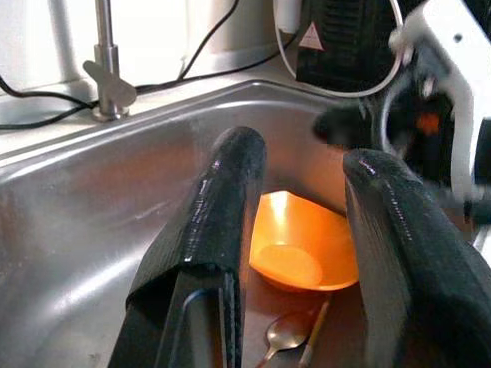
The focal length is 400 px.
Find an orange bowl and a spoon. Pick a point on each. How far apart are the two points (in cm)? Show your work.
Orange bowl: pixel (301, 250), depth: about 58.0 cm
Spoon: pixel (288, 332), depth: about 45.7 cm
Offset across the image: about 6.3 cm
Depth offset = 58.0 - 45.7 = 12.3 cm
Distance = sqrt(offset across the image^2 + depth offset^2) = sqrt(6.3^2 + 12.3^2) = 13.8 cm
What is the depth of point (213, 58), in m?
0.727
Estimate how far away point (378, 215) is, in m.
0.074
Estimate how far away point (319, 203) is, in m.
0.633
